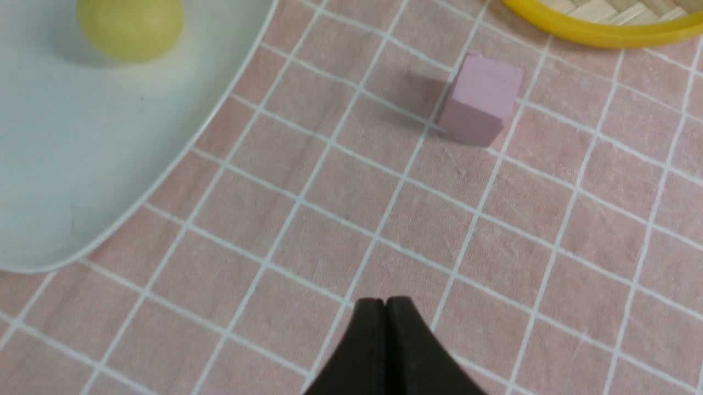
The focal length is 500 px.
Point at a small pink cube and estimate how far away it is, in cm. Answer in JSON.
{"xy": [481, 99], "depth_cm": 27.5}
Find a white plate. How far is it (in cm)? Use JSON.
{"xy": [82, 164], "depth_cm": 27.7}
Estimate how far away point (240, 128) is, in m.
0.296
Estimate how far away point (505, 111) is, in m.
0.274
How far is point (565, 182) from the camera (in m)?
0.301
